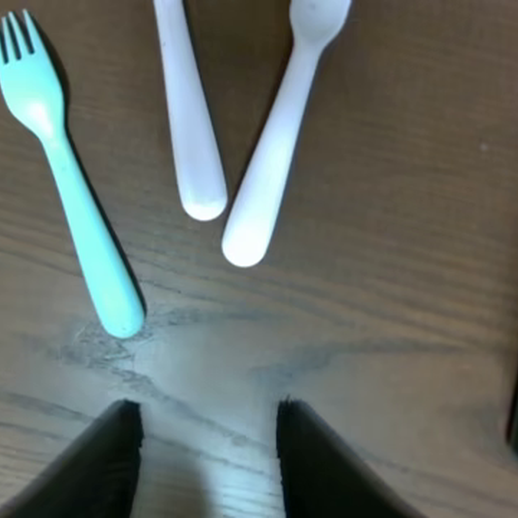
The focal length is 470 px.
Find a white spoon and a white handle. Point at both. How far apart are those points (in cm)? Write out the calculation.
White spoon: pixel (246, 230), depth ≈ 22.4 cm
White handle: pixel (197, 164), depth ≈ 21.5 cm
Offset across the image ≈ 3.8 cm
Depth offset = 22.4 - 21.5 = 0.9 cm
Straight-line distance = √(offset across the image² + depth offset²) = √(3.8² + 0.9²) = 3.9 cm
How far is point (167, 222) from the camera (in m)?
0.23
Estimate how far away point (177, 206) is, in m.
0.23
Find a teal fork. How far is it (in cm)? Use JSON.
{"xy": [29, 81], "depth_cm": 20.7}
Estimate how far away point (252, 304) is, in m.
0.24
